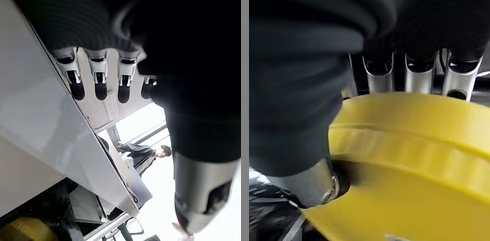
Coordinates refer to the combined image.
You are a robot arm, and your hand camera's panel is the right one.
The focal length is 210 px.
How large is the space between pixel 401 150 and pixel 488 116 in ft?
0.122

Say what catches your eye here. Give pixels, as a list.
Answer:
- yellow plate (473, 196)

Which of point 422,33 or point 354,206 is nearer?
point 422,33

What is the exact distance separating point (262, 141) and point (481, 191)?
70 mm

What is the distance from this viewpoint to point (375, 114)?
0.094m

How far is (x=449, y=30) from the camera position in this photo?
76 millimetres

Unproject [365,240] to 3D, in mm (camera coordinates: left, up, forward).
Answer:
(3, -96, 163)

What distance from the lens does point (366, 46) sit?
0.295ft

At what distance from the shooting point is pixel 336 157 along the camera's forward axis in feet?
0.313

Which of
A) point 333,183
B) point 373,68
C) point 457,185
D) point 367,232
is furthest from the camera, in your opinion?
point 367,232

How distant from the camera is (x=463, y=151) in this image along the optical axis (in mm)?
74

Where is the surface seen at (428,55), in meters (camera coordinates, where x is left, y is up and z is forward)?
(-0.027, 0.030, 0.098)

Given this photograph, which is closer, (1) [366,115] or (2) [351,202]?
(1) [366,115]

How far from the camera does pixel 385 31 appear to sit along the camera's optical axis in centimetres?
7.2

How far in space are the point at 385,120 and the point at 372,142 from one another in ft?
0.035

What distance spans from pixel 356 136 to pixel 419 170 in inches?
1.27

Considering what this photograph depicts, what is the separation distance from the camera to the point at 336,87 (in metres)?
0.069

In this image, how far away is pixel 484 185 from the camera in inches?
2.68
